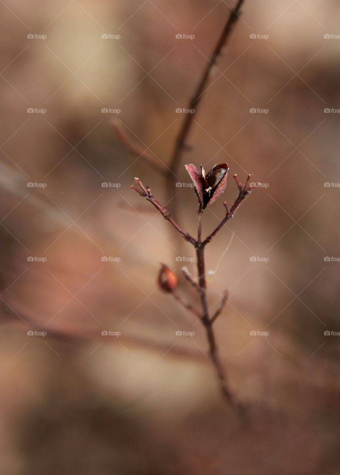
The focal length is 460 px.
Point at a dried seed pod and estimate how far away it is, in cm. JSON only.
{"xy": [208, 183], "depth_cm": 9.7}
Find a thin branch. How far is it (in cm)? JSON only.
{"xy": [233, 207], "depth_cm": 9.9}
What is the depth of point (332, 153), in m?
0.14
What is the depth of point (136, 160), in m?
0.14
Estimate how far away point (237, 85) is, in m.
0.14
